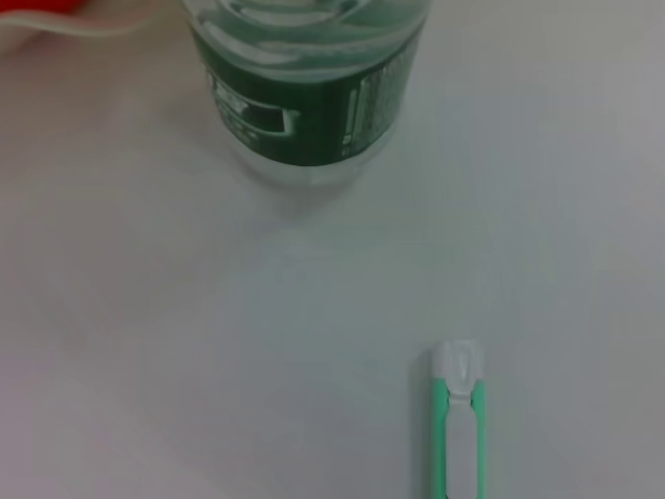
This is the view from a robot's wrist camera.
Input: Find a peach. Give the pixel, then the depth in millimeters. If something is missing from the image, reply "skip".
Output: skip
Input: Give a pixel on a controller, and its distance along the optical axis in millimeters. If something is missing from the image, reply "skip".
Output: skip
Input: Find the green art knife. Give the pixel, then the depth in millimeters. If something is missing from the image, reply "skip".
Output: (x=458, y=427), 194mm
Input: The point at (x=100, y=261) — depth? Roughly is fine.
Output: The point at (x=100, y=261) sits about 216mm away.
